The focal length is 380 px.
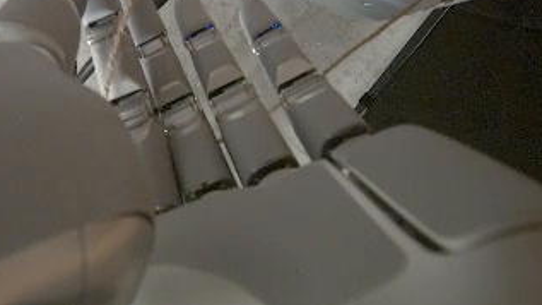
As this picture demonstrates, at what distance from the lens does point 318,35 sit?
88.1cm

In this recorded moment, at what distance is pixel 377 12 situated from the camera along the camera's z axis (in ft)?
0.768

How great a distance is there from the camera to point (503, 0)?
0.759m

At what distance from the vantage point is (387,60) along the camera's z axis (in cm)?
91.7

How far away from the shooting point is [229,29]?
0.808 metres

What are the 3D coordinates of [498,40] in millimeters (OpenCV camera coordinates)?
(354, -175, 732)

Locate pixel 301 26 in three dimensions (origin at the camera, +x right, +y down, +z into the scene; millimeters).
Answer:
(62, -254, 857)

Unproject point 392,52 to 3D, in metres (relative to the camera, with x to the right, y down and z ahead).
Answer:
(0.252, -0.207, 0.920)

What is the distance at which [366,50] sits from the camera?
93.7 cm

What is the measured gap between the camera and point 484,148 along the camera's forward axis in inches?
26.20

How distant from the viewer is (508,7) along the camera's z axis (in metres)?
0.747

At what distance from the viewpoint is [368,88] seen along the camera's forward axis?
92.4 centimetres
